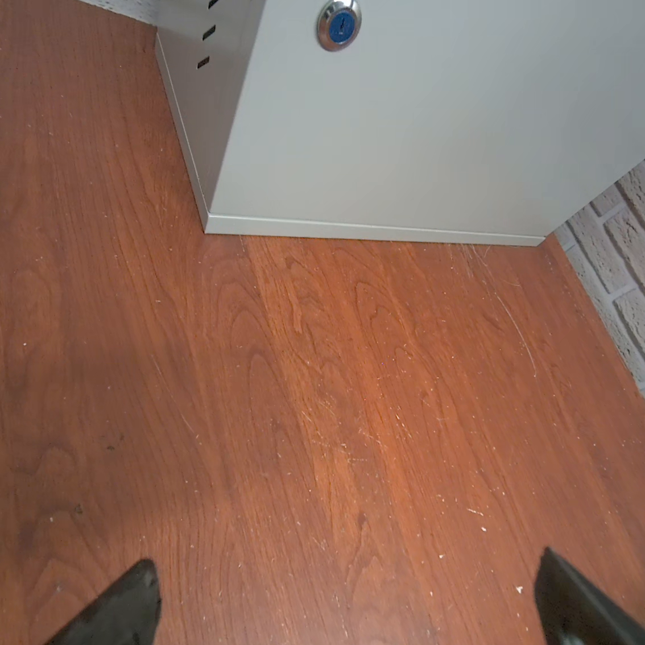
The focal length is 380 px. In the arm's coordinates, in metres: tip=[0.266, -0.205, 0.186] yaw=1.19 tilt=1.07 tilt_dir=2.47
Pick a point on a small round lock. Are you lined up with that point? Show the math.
Small round lock: pixel (338, 36)
Spot straight below the gripper: (209, 591)
Gap right in the image: about -0.004 m
Gap up in the image: about 0.255 m
Image right, in the arm's axes = (cos(yaw), sin(yaw)) = (cos(1.19), sin(1.19)) = (0.372, 0.928)
Image up, in the arm's axes = (-sin(yaw), cos(yaw)) = (-0.928, 0.372)
Move = gap right * image right + gap up * image up = -0.004 * (0.372, 0.928) + 0.255 * (-0.928, 0.372) = (-0.238, 0.091) m
Target = tip + move = (0.266, -0.205) + (-0.238, 0.091) = (0.028, -0.114) m
Length of the move = sqrt((-0.238)^2 + 0.091^2) = 0.255 m
Lined up (within 0.02 m)? 0.255 >= 0.02, so no
